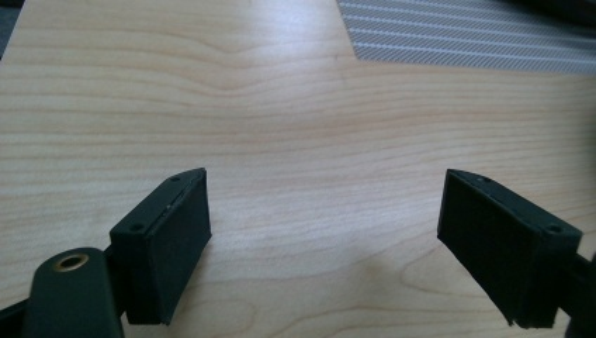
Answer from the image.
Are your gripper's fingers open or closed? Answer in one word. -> Open
Depth comparison between the spot at [52, 113] and the spot at [449, 148]: which is farther? Return JSON. -> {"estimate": "spot at [449, 148]"}
Is it more than 8.9 centimeters from the camera to the placemat at [464, 38]? Return JSON. -> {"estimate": true}
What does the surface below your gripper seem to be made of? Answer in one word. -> Wood
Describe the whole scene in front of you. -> My two black gripper fingers are open above a pale tabletop with a visible grain, and there is nothing between them. A grey striped mat lies at the upper right, with part of a dark object at the top right corner. The rest of the tabletop in view is mostly bare.
